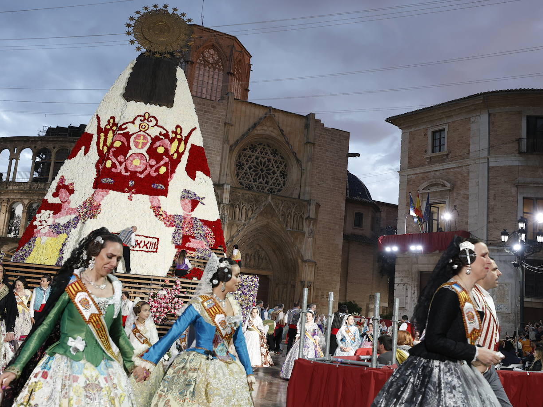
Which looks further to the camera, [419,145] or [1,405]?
[419,145]

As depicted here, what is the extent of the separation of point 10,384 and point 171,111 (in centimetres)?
1137

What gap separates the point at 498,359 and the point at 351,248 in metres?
31.1

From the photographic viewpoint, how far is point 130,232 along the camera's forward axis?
12.3 m

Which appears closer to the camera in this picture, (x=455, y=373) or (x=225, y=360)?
(x=455, y=373)

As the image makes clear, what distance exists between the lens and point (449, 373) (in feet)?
10.2

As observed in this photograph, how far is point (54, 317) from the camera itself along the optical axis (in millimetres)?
3630

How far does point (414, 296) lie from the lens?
987 inches

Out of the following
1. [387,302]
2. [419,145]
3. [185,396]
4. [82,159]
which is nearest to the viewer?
[185,396]

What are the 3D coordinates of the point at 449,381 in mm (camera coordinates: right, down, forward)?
(989, 988, 3085)

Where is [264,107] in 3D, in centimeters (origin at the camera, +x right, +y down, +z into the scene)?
(-35, -478, 2797)

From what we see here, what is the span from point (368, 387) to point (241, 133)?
71.6ft

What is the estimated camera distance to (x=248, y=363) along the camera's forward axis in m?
4.80

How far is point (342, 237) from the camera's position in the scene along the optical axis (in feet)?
98.3

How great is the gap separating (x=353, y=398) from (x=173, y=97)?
9.94 metres

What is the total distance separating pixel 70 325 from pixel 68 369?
28 centimetres

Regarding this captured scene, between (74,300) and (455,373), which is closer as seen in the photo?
(455,373)

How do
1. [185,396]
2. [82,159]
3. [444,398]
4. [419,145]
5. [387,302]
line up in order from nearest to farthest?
[444,398] < [185,396] < [82,159] < [419,145] < [387,302]

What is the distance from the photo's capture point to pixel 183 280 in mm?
11737

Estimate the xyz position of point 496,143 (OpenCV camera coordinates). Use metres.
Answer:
(9.69, -2.59, 23.88)

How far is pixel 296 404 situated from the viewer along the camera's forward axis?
23.8 ft

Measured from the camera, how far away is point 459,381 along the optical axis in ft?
10.1

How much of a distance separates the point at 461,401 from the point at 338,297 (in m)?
27.4
